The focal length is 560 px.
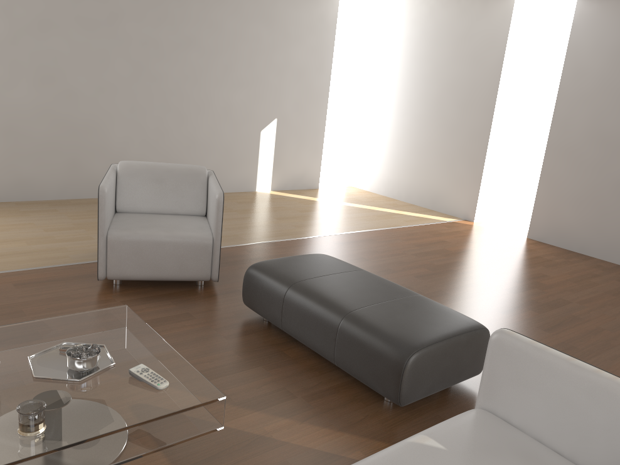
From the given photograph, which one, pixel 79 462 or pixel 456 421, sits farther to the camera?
pixel 456 421

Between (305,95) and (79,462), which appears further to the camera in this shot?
(305,95)

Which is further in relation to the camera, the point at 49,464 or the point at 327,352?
the point at 327,352

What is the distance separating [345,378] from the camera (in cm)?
275

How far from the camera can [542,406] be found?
1.73 m

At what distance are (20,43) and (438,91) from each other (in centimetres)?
464

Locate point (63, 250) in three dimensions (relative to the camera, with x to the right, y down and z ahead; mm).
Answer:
(-1836, 135, 4149)

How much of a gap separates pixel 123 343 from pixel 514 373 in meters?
1.47

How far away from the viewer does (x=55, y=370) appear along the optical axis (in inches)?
78.1

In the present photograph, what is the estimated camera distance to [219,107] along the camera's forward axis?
650cm

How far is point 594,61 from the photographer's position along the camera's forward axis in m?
5.49

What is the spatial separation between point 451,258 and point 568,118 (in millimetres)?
2099

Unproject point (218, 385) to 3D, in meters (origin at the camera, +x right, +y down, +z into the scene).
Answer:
(-0.42, 0.70, 2.56)

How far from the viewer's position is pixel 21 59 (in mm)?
5104

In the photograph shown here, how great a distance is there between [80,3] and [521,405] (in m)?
5.28

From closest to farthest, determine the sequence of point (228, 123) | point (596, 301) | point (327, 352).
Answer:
point (327, 352) < point (596, 301) < point (228, 123)

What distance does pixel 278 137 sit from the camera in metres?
7.14

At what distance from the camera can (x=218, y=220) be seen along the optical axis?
3563 mm

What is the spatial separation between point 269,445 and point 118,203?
2365mm

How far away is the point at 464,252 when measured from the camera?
530cm

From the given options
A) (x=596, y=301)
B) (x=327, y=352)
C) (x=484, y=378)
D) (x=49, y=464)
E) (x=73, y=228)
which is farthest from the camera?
(x=73, y=228)

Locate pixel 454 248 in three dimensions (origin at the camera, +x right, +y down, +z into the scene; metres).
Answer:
(1.41, 0.15, 5.42)

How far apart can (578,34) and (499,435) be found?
511cm
